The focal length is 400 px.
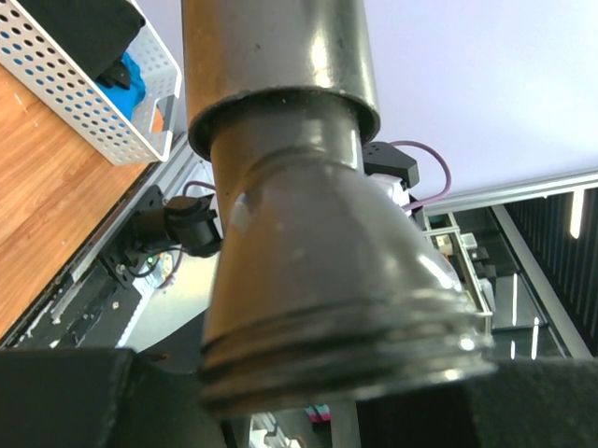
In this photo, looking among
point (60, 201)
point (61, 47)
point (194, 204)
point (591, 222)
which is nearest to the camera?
point (61, 47)

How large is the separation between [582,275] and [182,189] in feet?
14.09

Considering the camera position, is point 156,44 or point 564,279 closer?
point 156,44

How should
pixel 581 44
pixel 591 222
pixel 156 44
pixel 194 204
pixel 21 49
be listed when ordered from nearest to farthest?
pixel 21 49 < pixel 194 204 < pixel 156 44 < pixel 581 44 < pixel 591 222

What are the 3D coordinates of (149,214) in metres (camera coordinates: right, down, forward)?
(-0.230, -0.015, 0.613)

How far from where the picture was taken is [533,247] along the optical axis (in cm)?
453.6

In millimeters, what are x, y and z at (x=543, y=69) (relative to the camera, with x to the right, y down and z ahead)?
(441, -280, 730)

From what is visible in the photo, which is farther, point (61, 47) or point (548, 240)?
point (548, 240)

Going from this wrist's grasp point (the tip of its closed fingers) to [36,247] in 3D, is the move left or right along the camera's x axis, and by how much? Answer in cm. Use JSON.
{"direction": "left", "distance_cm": 29.6}

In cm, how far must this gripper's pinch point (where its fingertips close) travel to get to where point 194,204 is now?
44.7

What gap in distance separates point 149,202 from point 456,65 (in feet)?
1.96

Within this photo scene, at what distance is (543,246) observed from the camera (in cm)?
436.1

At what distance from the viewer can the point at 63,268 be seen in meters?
0.49

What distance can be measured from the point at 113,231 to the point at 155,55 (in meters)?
0.30

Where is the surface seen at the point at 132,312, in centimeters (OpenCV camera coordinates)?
(-4.6, 2.4, 11.0)

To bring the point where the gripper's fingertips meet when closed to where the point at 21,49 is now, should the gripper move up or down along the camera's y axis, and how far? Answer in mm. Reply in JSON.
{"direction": "up", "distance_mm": 208}

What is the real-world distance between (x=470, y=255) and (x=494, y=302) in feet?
2.06

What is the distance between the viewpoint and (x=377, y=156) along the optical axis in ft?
1.68

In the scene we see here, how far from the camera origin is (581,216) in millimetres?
3723

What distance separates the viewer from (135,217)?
614 millimetres

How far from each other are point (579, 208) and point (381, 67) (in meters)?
3.85

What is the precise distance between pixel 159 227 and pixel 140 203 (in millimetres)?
73

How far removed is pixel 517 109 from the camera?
0.78 metres

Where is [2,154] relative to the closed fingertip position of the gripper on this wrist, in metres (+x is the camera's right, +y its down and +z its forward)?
(-0.321, -0.096, 0.281)

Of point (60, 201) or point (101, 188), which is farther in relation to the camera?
point (101, 188)

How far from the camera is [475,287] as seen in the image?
4441 mm

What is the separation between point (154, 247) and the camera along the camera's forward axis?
61.5 cm
